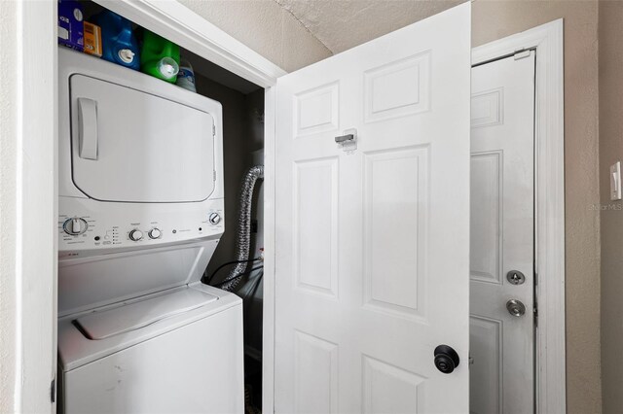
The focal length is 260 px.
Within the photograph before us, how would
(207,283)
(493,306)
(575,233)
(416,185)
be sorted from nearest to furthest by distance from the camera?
(416,185) < (575,233) < (493,306) < (207,283)

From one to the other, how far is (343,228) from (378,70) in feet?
2.12

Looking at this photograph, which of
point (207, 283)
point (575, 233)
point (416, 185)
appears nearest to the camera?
point (416, 185)

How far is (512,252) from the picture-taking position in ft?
4.13

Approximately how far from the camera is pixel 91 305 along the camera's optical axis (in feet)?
3.68

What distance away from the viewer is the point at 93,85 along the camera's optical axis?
95 cm

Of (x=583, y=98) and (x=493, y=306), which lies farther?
(x=493, y=306)

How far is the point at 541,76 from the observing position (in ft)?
3.88

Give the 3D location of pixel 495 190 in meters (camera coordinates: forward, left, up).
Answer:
(1.31, -0.92, 0.08)

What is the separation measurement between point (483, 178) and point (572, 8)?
30.9 inches

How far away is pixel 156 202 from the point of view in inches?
43.3

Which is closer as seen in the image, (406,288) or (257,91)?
(406,288)

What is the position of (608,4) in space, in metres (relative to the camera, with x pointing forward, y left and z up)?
(0.96, -1.09, 0.74)

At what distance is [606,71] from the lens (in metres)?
0.97

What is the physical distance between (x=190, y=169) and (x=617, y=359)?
176 centimetres

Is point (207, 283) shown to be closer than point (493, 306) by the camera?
No

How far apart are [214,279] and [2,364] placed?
155 cm

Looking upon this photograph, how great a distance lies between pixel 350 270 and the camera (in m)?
1.10

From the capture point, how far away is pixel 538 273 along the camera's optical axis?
3.90 feet

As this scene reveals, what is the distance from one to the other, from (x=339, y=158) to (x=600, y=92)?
106 cm

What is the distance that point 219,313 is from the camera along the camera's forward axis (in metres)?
1.21

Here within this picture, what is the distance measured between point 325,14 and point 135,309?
5.79ft

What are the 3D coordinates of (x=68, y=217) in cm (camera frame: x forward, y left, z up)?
(87, 81, -3)
